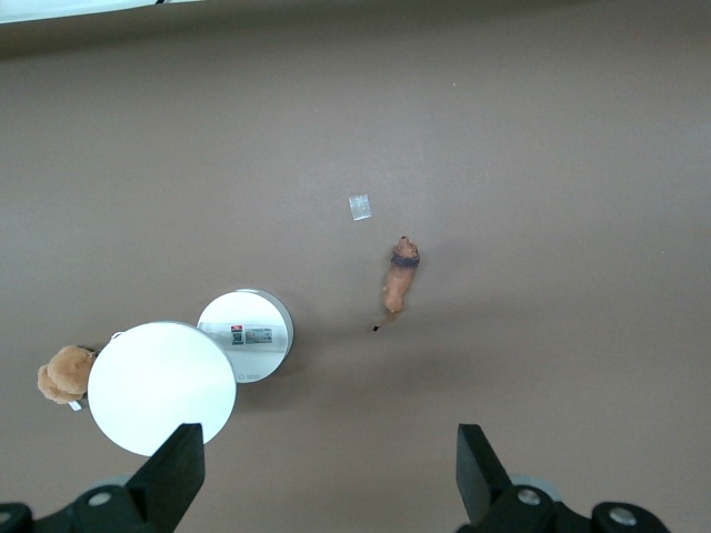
- which one is more distant the white disc stand seen at (162, 385) or the point at (31, 451)
- the point at (31, 451)
- how far away is the point at (614, 160) from the camera in this shot
(Unit: millimetres)
- 540mm
- Tell me how far it is between the white disc stand seen at (162, 385) and the point at (308, 26). (Unit: millimetres)
- 453mm
- How far does the camera sit from the point at (33, 59) (millimetres)?
- 550mm
- Checking: how far is the point at (497, 46) from the point at (614, 160) (millimetres)?
- 207mm
